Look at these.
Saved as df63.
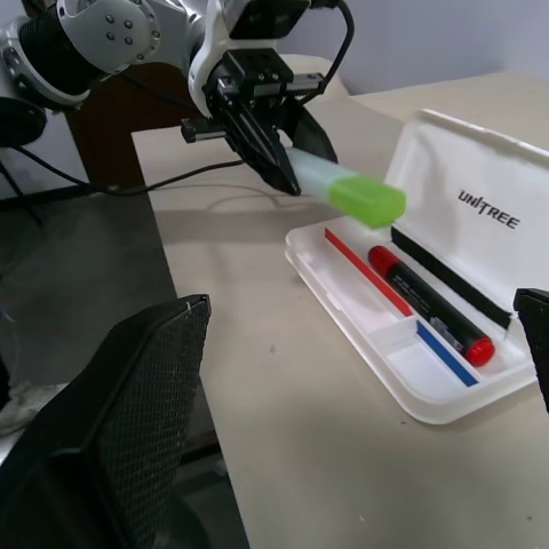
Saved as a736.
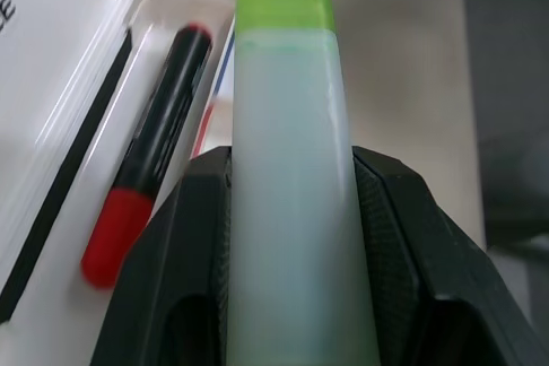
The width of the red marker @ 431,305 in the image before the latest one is 18 mm.
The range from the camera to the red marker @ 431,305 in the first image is 278 mm.
